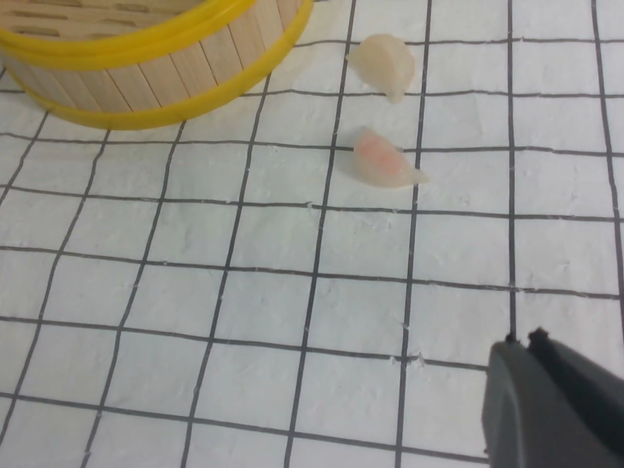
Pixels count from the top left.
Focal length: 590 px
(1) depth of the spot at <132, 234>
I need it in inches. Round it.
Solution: 13 inches.
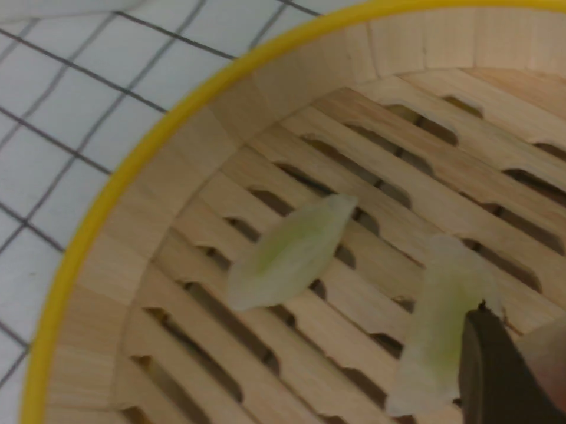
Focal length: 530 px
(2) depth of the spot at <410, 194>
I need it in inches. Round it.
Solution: 7 inches.
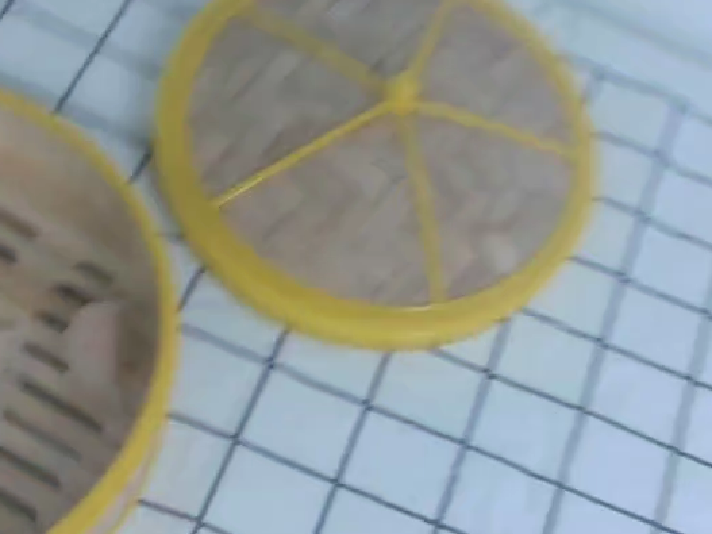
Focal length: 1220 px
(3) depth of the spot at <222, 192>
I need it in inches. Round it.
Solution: 22 inches.
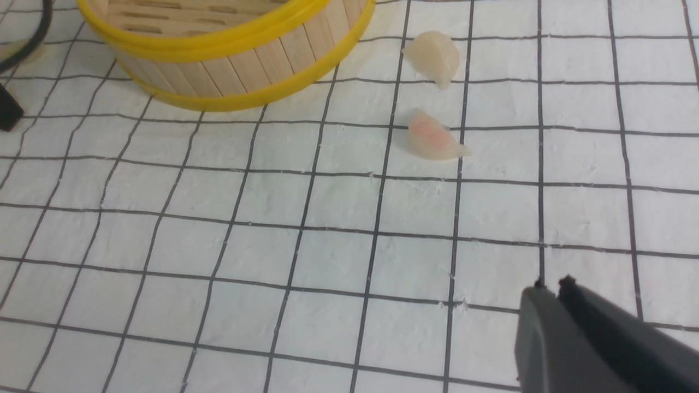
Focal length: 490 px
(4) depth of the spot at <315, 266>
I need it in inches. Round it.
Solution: 12 inches.
